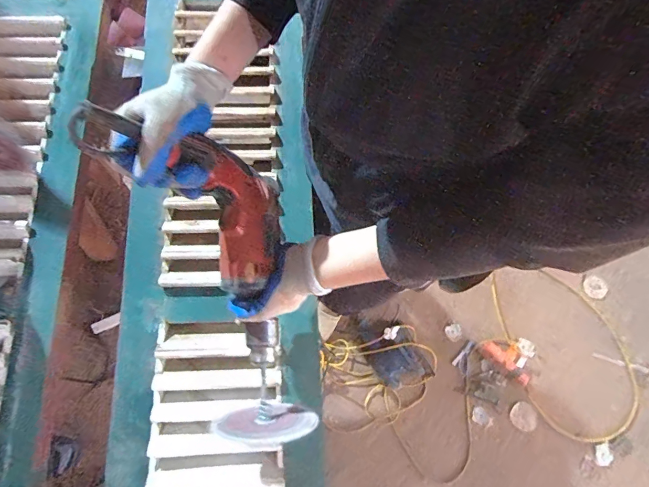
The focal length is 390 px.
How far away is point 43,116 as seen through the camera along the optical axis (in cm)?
61.1

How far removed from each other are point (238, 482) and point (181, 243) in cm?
33.7

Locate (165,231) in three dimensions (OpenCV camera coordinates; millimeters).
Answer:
(-241, -18, 574)

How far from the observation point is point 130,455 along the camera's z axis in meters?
0.495

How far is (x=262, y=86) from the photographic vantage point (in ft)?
2.210

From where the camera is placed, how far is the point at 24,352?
1.691 ft

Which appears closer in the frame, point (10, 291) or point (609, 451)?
point (10, 291)

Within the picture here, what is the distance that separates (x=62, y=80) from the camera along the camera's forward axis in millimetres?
632

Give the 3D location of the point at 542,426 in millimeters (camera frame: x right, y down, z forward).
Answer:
(677, 576, 1287)

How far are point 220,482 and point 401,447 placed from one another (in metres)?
0.862

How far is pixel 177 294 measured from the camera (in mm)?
565

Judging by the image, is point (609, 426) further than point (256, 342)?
Yes

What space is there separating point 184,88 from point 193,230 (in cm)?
27.4

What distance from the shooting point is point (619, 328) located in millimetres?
1450

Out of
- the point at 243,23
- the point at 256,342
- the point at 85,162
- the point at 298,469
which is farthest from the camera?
the point at 85,162

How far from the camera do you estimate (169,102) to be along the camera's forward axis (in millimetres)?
338

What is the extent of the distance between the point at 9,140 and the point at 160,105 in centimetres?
41.7

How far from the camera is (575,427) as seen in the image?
1.312 m

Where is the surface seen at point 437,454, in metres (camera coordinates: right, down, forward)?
(0.341, 0.646, 1.233)

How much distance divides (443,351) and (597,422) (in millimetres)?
522

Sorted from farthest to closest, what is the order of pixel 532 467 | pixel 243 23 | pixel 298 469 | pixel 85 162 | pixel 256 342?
pixel 532 467 > pixel 85 162 > pixel 298 469 > pixel 256 342 > pixel 243 23

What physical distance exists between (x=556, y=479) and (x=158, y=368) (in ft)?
4.311

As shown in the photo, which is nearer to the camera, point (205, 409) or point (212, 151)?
point (212, 151)
